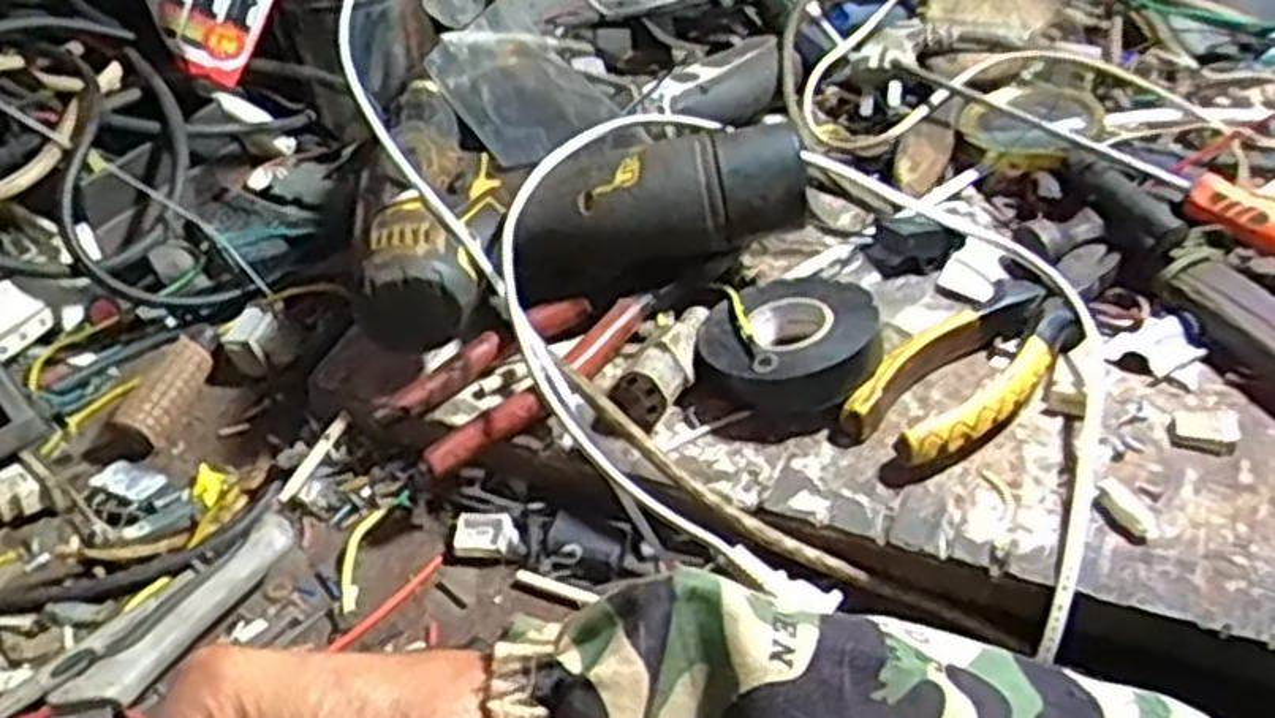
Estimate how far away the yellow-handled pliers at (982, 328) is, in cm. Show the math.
Opposite edges: (853, 444), (1117, 256)
Physical size across the line of sight ≈ 13.7 cm
Size in the image = √((1117 − 853)² + (444 − 256)²) = 324 px
Focal length ≈ 1120 px
Distance from the camera = focal length × physical size / size in the image = 1120 × 13.7 / 324 = 47.4 cm
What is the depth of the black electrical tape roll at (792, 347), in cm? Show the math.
Opposite edges: (695, 349), (883, 349)
Physical size across the line of sight ≈ 7.9 cm
Size in the image = 883 − 695 = 188 px
Distance from the camera = focal length × physical size / size in the image = 1120 × 7.9 / 188 = 47.1 cm
